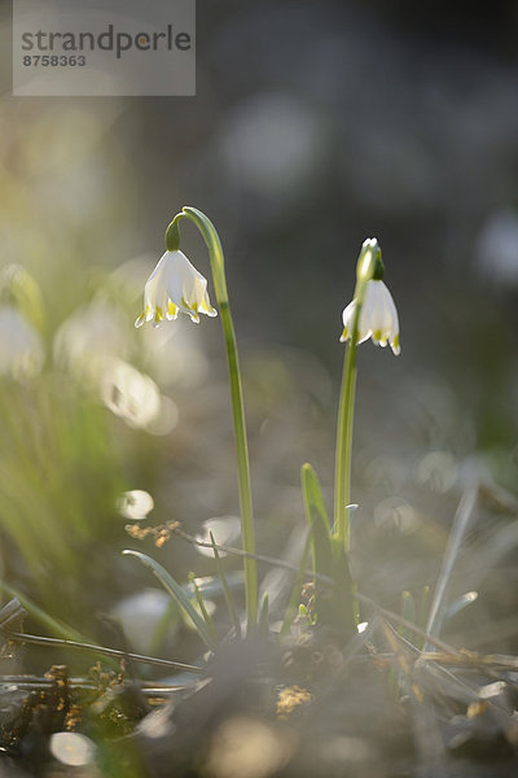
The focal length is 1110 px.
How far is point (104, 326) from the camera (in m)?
0.53
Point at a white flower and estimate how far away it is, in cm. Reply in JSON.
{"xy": [175, 291], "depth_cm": 36.7}
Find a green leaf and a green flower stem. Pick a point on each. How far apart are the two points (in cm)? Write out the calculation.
Green leaf: pixel (328, 562), depth ≈ 36.1 cm
Green flower stem: pixel (236, 397), depth ≈ 36.5 cm
Gap in the image plane ≈ 6.1 cm
Depth gap = 36.5 - 36.1 = 0.4 cm
Distance = sqrt(gap in the image plane^2 + depth gap^2) = sqrt(6.1^2 + 0.4^2) = 6.1 cm
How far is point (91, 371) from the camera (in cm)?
52.6
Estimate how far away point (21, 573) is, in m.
0.46
